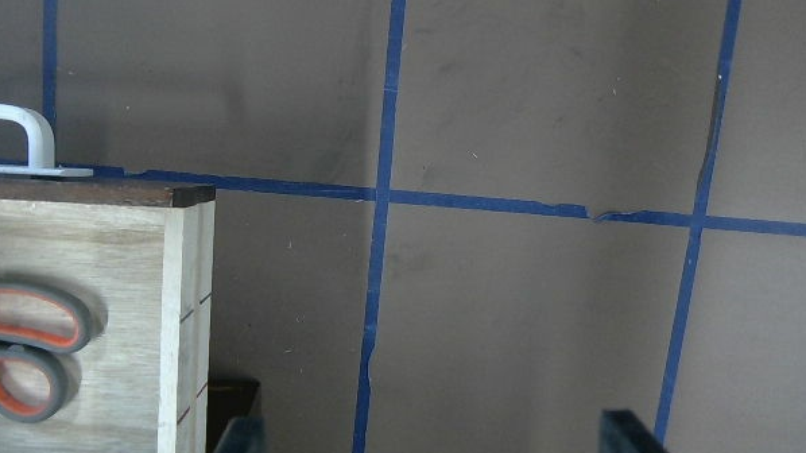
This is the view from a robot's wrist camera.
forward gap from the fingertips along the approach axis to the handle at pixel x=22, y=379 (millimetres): 187
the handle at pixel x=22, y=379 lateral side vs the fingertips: left
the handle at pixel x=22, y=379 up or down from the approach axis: down
